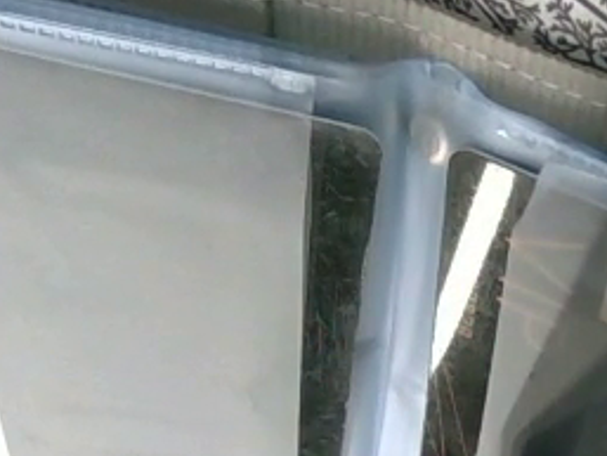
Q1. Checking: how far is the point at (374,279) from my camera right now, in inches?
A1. Around 5.2 in

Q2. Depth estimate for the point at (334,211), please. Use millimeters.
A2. Around 126 mm

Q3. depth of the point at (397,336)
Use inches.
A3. Around 5.5 in

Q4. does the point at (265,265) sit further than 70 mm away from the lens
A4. Yes

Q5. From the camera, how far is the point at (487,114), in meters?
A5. Around 0.117 m

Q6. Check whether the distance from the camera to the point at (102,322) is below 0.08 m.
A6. No

